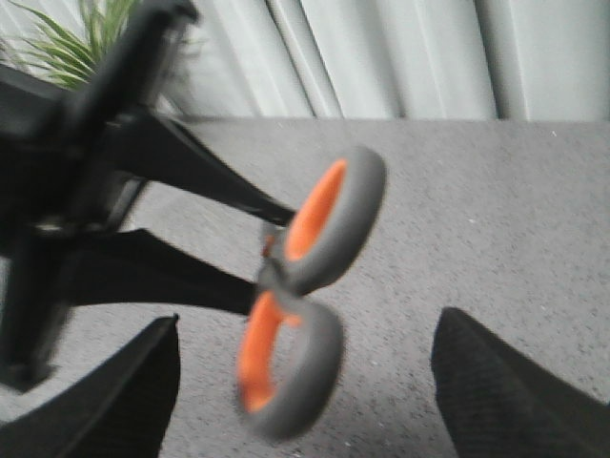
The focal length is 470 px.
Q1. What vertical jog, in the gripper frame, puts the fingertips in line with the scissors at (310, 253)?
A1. 1.4 cm up

